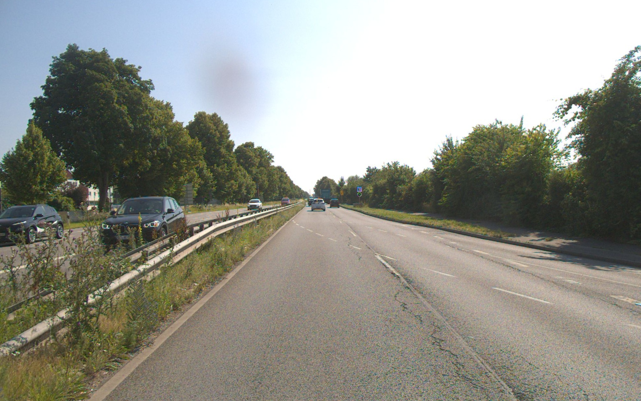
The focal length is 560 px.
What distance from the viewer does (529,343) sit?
615cm

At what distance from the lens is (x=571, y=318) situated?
7555 millimetres

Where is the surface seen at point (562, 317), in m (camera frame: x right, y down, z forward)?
(3.30, 1.53, 7.60)

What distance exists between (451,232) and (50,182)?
111ft

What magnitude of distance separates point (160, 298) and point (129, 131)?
53078 millimetres

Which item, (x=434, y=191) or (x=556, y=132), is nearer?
(x=556, y=132)

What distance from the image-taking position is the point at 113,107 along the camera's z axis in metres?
53.9

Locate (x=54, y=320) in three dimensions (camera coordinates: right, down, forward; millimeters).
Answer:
(-2264, 974, 4828)

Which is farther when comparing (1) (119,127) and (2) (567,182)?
(1) (119,127)

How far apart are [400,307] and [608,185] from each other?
15.9m

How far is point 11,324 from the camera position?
5.42 metres

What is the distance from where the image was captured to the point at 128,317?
5.81 m

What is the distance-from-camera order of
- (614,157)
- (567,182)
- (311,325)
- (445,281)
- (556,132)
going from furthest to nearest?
(556,132) > (567,182) > (614,157) > (445,281) > (311,325)

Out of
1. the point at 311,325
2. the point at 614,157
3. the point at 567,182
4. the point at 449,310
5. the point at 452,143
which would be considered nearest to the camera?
the point at 311,325

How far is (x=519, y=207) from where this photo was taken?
28796 mm

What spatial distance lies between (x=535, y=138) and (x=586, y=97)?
693 cm

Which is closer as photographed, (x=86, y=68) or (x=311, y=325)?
(x=311, y=325)

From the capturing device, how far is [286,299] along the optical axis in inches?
338

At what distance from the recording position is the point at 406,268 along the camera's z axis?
41.2 feet

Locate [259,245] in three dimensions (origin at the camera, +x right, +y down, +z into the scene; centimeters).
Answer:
(-194, 136, 1779)

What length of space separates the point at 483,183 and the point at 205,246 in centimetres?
2728

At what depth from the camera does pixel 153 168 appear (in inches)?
2767

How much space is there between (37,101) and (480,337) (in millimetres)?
61519
